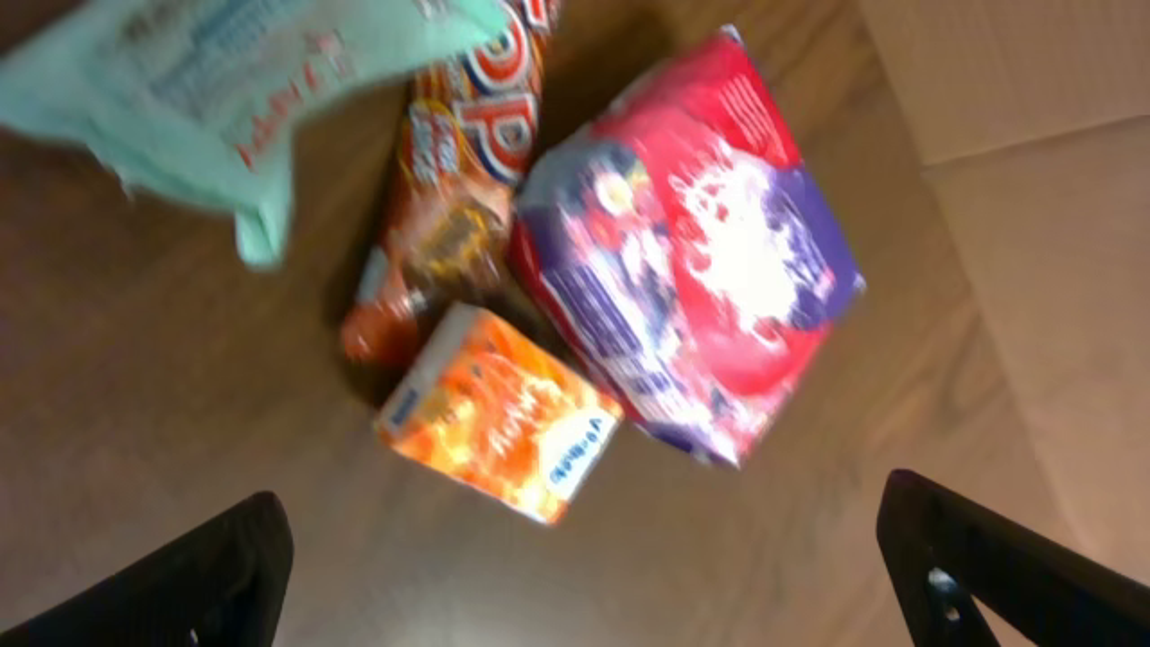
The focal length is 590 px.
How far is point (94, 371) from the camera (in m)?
0.171
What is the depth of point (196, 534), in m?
0.075
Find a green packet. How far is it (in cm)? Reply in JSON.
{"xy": [176, 83], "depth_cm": 15.5}
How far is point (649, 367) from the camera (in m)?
0.213
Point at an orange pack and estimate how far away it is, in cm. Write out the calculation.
Pixel: (493, 414)
Edge pixels: (460, 480), (541, 350)
Size in pixels = √((541 - 460)² + (480 - 350)²) = 153 px
Physical size ≈ 5.2 cm
Depth = focal length · physical size / size in pixels = 590 · 5.2 / 153 = 20.1 cm
